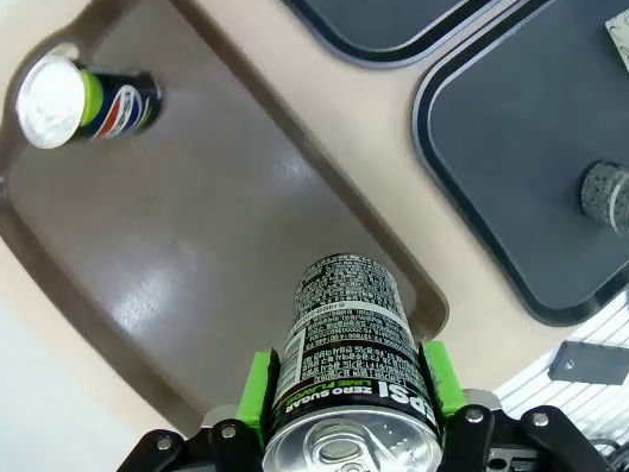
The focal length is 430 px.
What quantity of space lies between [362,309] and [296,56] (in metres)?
0.229

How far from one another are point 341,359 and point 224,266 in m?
0.256

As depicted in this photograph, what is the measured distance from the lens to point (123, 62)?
31.0 centimetres

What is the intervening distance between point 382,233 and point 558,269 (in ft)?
0.537

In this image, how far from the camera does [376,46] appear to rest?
297 millimetres

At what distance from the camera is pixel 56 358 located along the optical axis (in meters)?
0.413

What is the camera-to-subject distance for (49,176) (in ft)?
1.130

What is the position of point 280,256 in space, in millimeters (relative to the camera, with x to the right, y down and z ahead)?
(-28, 16, 349)

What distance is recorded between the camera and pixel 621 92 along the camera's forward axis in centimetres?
28.5

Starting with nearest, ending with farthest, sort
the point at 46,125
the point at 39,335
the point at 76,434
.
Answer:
1. the point at 46,125
2. the point at 39,335
3. the point at 76,434

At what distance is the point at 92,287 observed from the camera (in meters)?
0.375

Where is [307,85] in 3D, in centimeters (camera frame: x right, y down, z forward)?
(-0.6, -11.3, 31.0)

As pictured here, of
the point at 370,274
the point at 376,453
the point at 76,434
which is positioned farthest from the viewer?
the point at 76,434

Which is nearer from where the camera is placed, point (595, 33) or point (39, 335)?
point (595, 33)

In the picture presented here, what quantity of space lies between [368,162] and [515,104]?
12.6 centimetres

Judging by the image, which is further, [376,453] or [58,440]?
[58,440]

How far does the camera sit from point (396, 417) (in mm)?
94

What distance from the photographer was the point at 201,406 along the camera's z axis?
0.406 metres

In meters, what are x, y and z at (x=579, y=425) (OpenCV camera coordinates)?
(0.434, 0.312, 0.567)

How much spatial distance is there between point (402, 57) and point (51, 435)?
0.603m

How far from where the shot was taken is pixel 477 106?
303mm

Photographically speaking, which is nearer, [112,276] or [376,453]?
[376,453]

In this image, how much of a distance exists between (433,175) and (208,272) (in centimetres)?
20.0
